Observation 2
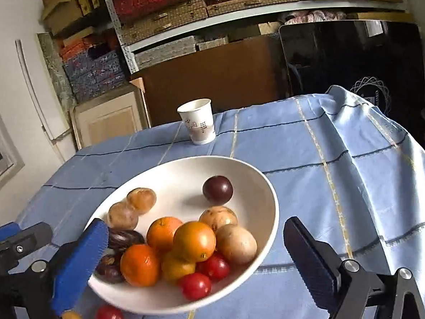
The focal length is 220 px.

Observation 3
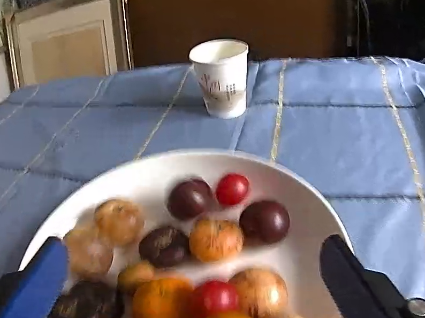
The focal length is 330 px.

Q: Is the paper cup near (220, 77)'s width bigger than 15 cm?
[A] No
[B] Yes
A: A
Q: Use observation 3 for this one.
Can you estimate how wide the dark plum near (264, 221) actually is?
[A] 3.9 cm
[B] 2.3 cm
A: A
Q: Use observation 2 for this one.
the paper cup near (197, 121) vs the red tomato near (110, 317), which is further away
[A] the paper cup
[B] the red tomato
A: A
